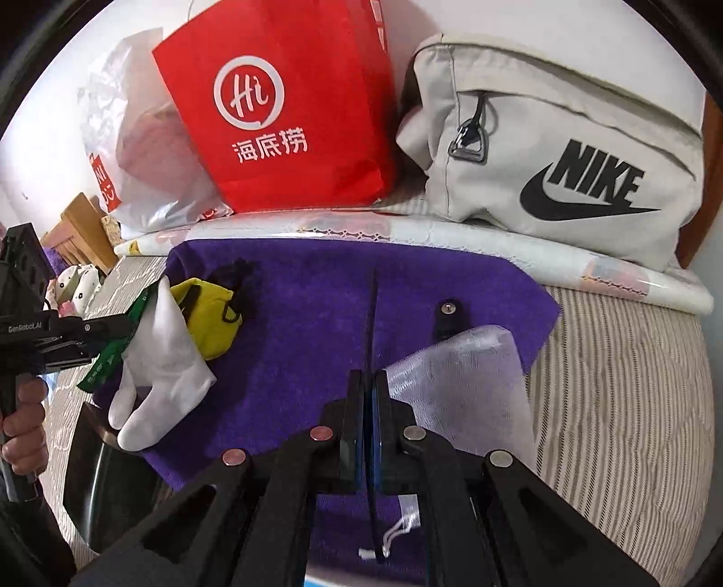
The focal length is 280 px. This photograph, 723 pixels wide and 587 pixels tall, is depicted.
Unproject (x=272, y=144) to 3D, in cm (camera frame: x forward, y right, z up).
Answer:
(24.0, -9.8, 16.8)

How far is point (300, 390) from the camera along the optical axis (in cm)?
18.5

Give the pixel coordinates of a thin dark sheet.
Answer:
[373,312]

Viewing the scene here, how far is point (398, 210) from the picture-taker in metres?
0.288

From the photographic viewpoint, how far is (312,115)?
0.208m

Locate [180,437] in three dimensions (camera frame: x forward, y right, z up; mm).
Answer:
(166, -148, -103)

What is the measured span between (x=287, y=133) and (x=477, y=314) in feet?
0.781

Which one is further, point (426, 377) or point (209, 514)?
point (426, 377)

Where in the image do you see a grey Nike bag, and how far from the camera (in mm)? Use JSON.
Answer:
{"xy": [565, 149], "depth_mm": 146}

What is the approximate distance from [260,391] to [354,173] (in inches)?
8.57

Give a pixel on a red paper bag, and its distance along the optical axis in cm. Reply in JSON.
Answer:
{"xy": [280, 113], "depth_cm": 20.8}

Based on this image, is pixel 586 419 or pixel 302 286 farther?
pixel 302 286

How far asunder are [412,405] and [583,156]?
22.3cm

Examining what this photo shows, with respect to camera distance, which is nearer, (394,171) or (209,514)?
(209,514)

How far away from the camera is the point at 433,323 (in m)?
0.196

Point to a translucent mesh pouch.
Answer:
[461, 379]

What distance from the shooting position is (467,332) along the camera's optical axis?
16.3cm

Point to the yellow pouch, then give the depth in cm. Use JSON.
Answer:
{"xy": [210, 316], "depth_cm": 20.2}

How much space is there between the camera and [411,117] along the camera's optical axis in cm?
22.2

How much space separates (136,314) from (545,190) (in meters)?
0.337

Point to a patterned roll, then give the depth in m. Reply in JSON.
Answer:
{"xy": [452, 244], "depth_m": 0.198}

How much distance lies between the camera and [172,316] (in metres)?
0.165

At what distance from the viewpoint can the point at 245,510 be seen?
0.053 meters
